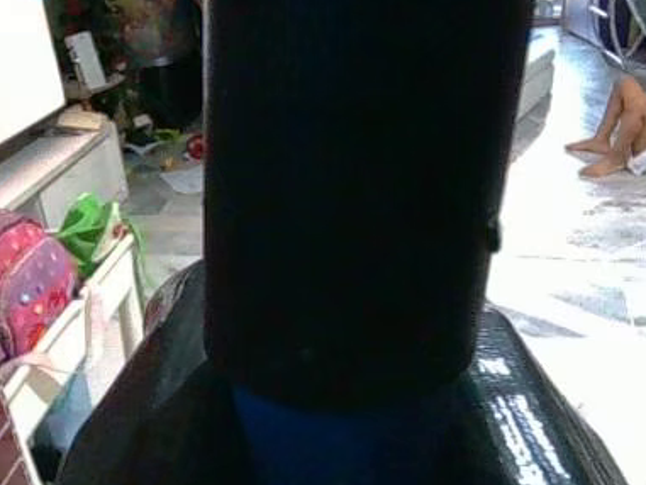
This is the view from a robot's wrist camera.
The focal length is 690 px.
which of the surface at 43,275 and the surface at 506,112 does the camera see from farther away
The surface at 43,275 is further away.

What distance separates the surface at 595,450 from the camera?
It's about 64 mm away.

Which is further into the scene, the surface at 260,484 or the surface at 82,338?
Looks like the surface at 82,338.

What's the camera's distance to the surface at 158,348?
Close to 67 mm.

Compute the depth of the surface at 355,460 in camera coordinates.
The depth is 61 mm.

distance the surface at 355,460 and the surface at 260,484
It's about 9 mm.

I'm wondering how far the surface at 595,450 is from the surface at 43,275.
916 mm or so.

